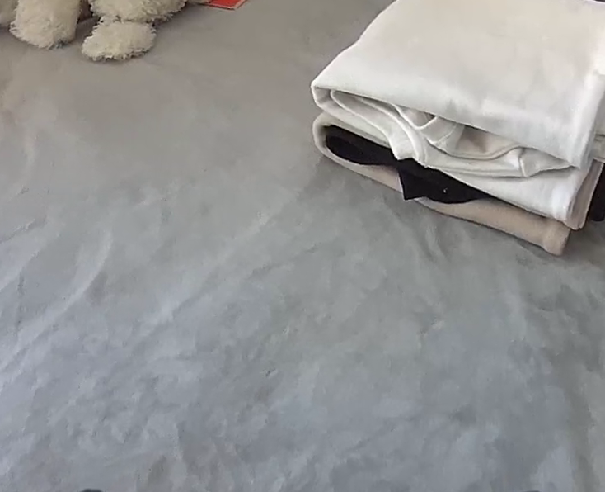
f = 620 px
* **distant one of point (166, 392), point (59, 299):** point (59, 299)
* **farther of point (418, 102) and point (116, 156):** point (116, 156)
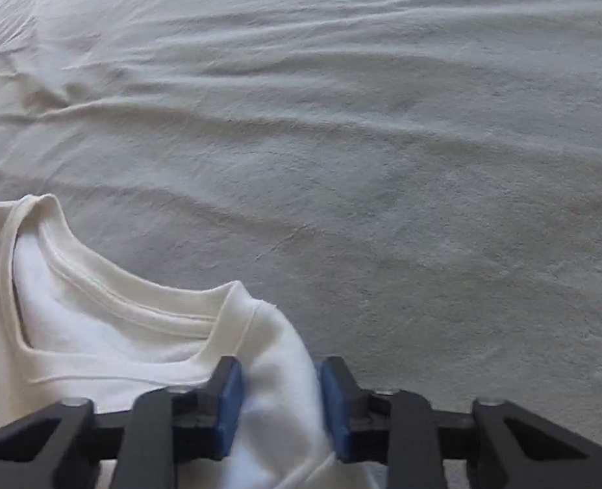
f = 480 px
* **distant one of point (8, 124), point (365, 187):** point (8, 124)
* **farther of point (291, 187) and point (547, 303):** point (291, 187)
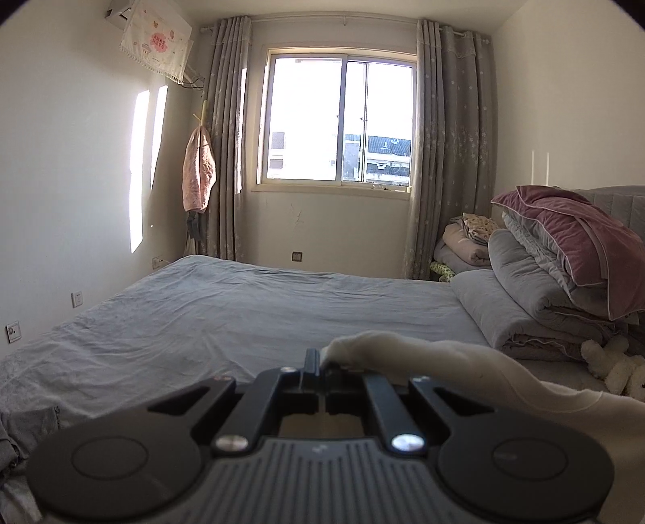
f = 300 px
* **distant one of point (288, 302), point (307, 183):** point (307, 183)
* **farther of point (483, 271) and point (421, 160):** point (421, 160)
